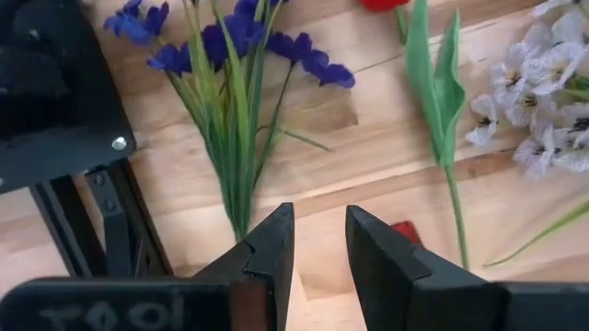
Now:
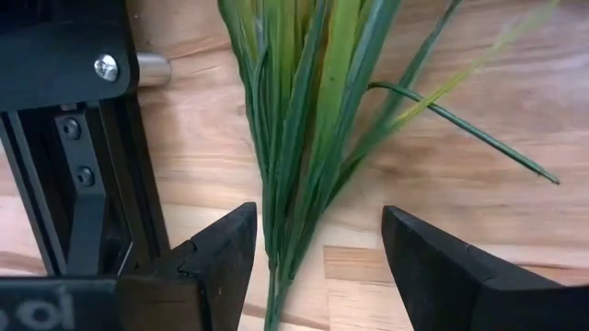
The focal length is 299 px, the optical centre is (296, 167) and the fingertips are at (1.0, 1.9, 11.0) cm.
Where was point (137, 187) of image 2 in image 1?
[136, 207]
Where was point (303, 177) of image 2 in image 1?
[240, 177]
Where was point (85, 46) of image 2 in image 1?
[104, 134]
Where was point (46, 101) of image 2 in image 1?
[78, 168]
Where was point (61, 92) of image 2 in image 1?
[89, 161]
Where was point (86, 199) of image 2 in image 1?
[112, 218]
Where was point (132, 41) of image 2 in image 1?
[130, 127]
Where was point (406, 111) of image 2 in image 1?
[274, 136]
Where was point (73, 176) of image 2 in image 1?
[98, 208]
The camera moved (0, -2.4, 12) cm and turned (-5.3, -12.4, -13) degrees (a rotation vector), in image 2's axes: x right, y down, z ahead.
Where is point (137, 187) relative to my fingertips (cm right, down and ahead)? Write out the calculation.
Match in image 1: (136, 207)
Lens distortion: small
Corrected for the turn = (136, 207) rotated by (5.3, 12.4, 13) degrees = (210, 150)
Shift in x = 210 − 137 = 73 px
Pixels from centre = 210 − 296 = -86 px
Depth = (focal length × move right − pixels from centre × move ahead) / shift = (299 × 0 − (-86) × 12) / 73 = (0 − (-1032)) / 73 = 1032 / 73 = 14.1 cm
Right of the camera = (x − centre x) × depth / focal length = (137 − 296) × 14.1 / 299 = -7.5 cm
Down from the camera = (y − centre y) × depth / focal length = (187 − 167) × 14.1 / 299 = 0.9 cm
From the fingertips = (right, down, depth) − fingertips = (-7.5, 0.9, 14.1) − (1.0, 1.9, 11.0) = (-8.5, -1.0, 3.1) cm
Between the fingers? no
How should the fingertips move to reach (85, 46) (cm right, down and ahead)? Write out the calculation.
Match in image 1: (104, 134)
Lens distortion: small
Corrected for the turn = (104, 134) rotated by (5.3, 12.4, 13) degrees = (196, 78)
Shift in x = 196 − 85 = 111 px
Pixels from centre = 196 − 296 = -100 px
Depth = (focal length × move right − pixels from centre × move ahead) / shift = (299 × 0 − (-100) × 12) / 111 = (0 − (-1200)) / 111 = 1200 / 111 = 10.8 cm
Right of the camera ≈ -7.7 cm
Down from the camera ≈ -4.5 cm
From the fingertips = (right, down, depth) − fingertips = (-7.7, -4.5, 10.8) − (1.0, 1.9, 11.0) = (-8.7, -6.4, -0.2) cm
Between the fingers? no
